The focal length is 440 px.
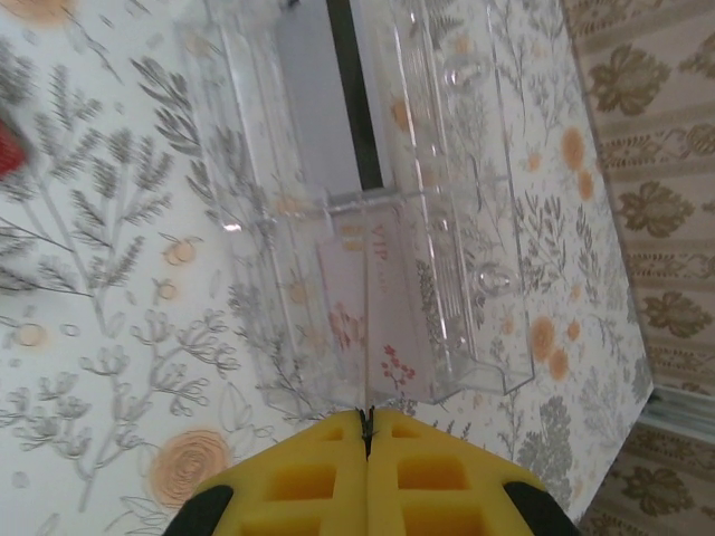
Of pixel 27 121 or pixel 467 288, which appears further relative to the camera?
pixel 467 288

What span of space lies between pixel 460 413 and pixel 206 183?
24.5cm

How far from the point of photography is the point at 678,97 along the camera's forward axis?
0.398m

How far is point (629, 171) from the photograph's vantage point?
0.465 metres

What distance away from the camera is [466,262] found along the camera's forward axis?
327 millimetres

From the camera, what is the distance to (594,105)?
1.485 feet

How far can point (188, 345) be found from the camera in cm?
21.2

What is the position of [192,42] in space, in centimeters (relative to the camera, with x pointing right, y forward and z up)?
(-8.0, 20.6, 10.7)

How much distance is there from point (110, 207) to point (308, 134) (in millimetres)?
94

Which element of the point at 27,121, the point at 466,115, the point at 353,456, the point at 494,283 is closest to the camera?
the point at 353,456

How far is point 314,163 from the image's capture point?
0.207m

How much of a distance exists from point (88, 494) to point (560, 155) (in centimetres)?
41.8

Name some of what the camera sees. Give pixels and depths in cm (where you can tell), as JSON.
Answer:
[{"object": "clear plastic tray", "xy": [241, 223]}, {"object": "pale pinkish credit card", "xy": [380, 302], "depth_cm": 20.2}]

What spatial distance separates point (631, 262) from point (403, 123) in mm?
391

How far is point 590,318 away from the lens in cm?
44.3

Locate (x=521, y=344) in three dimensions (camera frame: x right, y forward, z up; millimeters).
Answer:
(138, 373, -66)

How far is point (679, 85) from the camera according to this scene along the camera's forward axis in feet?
1.289

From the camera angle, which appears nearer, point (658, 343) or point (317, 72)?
point (317, 72)
